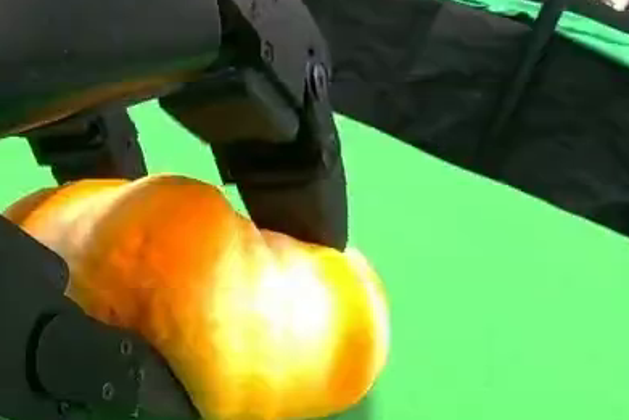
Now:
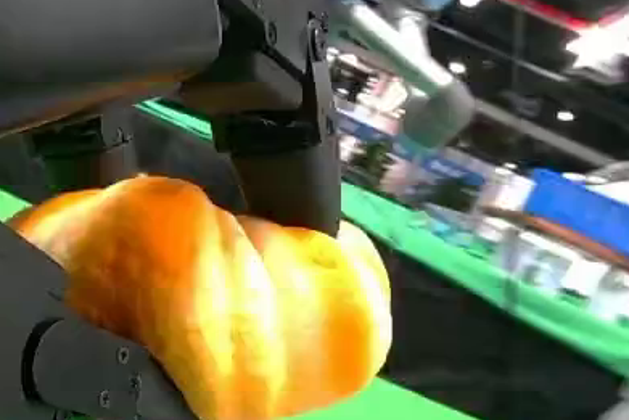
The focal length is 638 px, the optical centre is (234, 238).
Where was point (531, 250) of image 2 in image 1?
out of view
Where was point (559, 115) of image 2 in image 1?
out of view
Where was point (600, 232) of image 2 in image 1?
out of view
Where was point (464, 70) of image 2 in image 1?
out of view
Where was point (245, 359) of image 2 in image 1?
moved
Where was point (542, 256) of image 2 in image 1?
out of view
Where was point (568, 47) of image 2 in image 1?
out of view
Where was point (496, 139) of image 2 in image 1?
out of view
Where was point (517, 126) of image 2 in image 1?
out of view
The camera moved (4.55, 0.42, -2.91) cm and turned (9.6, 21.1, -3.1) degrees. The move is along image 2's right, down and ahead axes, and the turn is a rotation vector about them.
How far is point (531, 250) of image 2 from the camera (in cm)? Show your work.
Same point in image 1: out of view, so can't triangulate
Depth: about 89.5 cm
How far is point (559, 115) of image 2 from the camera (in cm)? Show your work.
Same point in image 1: out of view, so can't triangulate
Depth: about 563.8 cm
